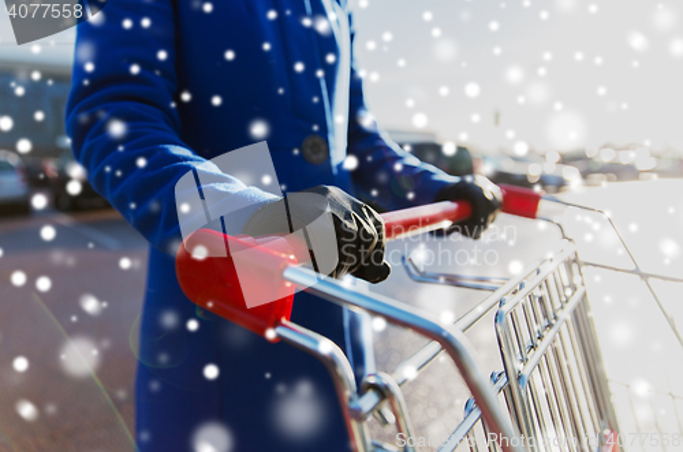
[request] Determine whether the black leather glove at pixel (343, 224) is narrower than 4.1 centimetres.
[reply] no
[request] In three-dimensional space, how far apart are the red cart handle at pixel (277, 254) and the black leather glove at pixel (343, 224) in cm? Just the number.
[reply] 11
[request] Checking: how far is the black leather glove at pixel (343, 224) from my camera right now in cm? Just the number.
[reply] 70
